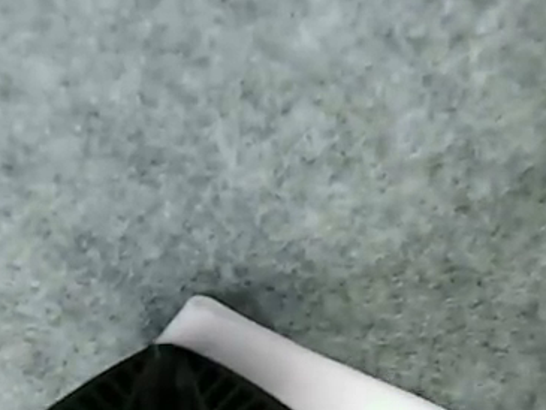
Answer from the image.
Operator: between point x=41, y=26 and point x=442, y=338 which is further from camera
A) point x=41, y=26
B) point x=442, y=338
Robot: B) point x=442, y=338
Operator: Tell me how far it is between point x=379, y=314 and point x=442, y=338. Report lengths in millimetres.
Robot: 12 millimetres
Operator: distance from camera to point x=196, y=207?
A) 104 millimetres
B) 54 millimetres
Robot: A) 104 millimetres
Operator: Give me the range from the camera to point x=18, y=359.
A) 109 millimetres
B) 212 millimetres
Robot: A) 109 millimetres
